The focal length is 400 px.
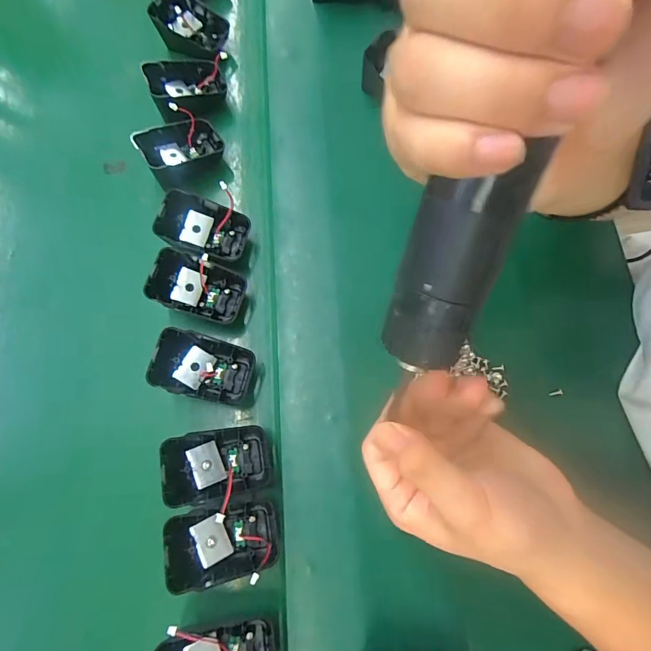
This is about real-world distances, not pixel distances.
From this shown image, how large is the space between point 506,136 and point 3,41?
0.990 meters

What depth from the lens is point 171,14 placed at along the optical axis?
376mm

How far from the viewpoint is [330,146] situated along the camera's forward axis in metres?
0.362

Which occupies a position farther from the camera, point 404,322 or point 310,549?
point 310,549

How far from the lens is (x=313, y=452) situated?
0.961 ft

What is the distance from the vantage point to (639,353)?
0.307 meters

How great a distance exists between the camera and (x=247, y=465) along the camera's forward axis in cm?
28.5

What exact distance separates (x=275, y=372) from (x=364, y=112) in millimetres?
252

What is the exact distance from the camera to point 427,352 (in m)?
0.152

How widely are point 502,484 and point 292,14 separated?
0.474m

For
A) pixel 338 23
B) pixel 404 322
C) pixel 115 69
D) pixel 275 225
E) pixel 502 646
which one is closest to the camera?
pixel 404 322

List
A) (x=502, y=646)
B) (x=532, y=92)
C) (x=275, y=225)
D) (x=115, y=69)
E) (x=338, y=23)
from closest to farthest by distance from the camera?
(x=532, y=92)
(x=502, y=646)
(x=275, y=225)
(x=338, y=23)
(x=115, y=69)

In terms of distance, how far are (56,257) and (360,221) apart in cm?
27.4

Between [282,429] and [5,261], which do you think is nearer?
[282,429]

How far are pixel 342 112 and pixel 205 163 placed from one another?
13.5cm

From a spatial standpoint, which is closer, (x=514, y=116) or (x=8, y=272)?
(x=514, y=116)

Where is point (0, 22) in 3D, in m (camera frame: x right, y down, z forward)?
(-0.573, -0.533, 0.697)

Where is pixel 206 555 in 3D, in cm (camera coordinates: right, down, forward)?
(-7.8, 15.0, 25.9)

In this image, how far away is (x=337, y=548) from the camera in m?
0.272

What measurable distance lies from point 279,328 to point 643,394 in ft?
0.877

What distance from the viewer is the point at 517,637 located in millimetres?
255

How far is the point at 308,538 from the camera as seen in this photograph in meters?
0.276

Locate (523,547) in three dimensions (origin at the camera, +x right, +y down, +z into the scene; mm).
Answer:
(92, 104, 185)
